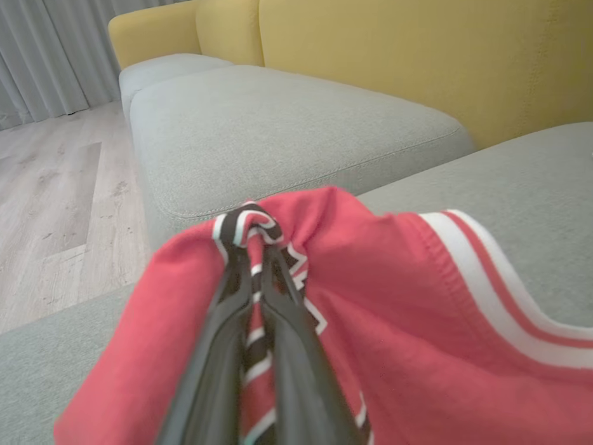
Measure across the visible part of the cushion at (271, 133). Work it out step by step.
Physical size ≈ 51.7 cm
Opposite edges: (141, 169), (401, 99)
Apparent size = sqrt((401 - 141)^2 + (169 - 99)^2) = 269 px
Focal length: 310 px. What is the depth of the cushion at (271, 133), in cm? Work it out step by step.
Depth = focal length * physical size / apparent size = 310 * 51.7 / 269 = 59.6 cm
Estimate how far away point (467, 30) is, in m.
0.517
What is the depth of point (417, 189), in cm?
30.8
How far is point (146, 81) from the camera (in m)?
1.366
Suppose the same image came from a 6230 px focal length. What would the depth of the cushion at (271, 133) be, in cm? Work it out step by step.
Depth = focal length * physical size / apparent size = 6230 * 51.7 / 269 = 1197.4 cm
